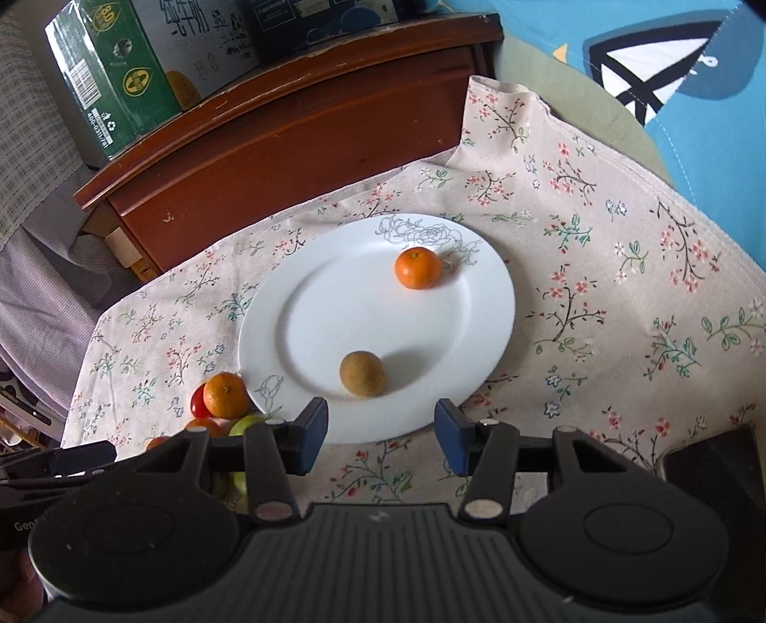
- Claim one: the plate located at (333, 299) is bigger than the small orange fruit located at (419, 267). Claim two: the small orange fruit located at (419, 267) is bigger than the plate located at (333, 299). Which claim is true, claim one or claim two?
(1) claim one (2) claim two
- (1) claim one
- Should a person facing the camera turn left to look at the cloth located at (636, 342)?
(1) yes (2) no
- (1) yes
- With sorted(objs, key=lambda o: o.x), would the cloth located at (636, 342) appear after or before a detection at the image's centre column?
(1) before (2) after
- (2) after
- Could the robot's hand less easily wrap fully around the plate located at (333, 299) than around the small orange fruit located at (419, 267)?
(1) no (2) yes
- (2) yes
